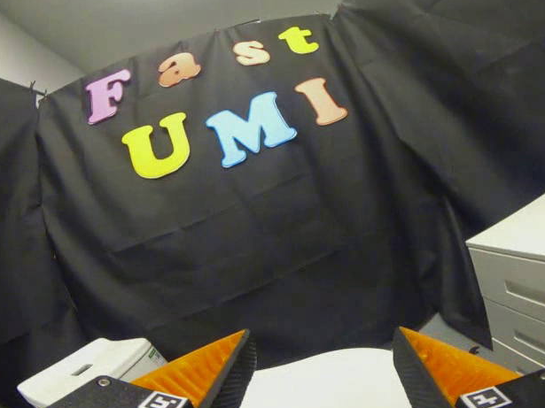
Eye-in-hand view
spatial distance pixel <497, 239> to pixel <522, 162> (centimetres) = 63.1
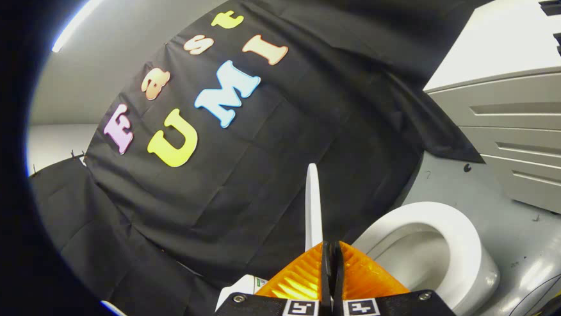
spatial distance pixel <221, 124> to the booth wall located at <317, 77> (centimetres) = 59.6
